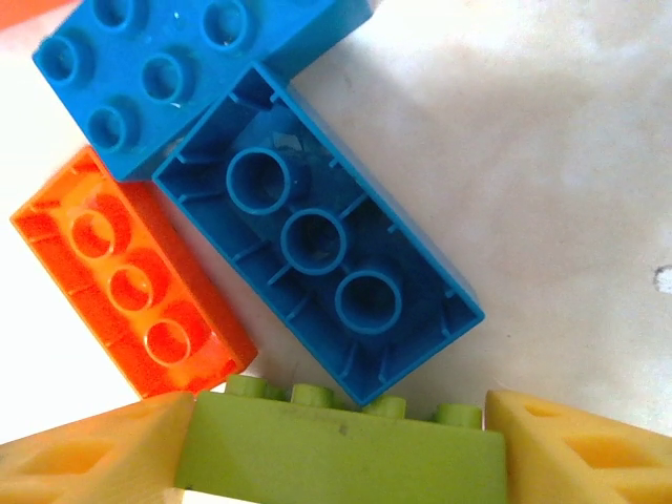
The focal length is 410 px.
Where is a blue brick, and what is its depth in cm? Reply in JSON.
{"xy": [322, 244], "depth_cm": 9.7}
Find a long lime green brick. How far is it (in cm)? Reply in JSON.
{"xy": [263, 448], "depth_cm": 7.9}
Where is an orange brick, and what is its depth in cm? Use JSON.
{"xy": [99, 233], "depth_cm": 10.7}
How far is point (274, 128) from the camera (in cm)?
9.6
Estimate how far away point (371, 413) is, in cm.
8.6
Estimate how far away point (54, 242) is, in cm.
10.7
